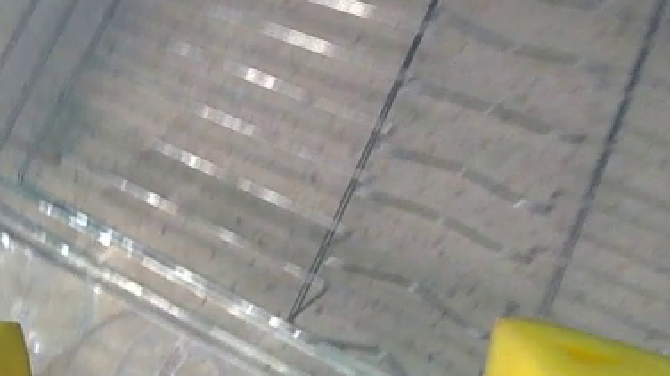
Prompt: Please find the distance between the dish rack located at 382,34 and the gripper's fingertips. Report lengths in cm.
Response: 34.8 cm.

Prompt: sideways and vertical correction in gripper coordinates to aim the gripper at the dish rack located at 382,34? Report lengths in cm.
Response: Right 8.0 cm, down 8.2 cm.

